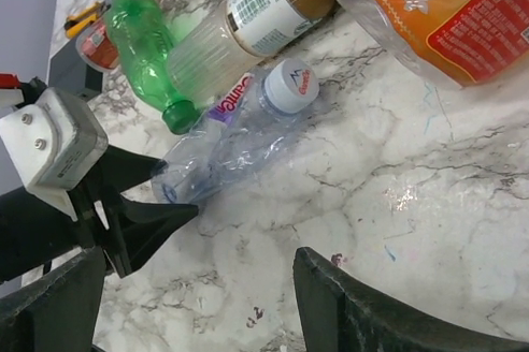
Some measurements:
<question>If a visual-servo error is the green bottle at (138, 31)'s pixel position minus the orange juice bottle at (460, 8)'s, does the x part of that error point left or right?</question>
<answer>left</answer>
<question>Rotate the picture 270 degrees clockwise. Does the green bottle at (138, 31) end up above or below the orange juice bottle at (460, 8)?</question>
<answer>below</answer>
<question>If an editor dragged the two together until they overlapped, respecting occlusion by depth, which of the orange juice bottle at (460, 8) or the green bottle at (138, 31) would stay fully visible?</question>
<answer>the orange juice bottle</answer>
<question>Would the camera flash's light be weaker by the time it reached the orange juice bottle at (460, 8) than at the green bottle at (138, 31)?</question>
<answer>no</answer>
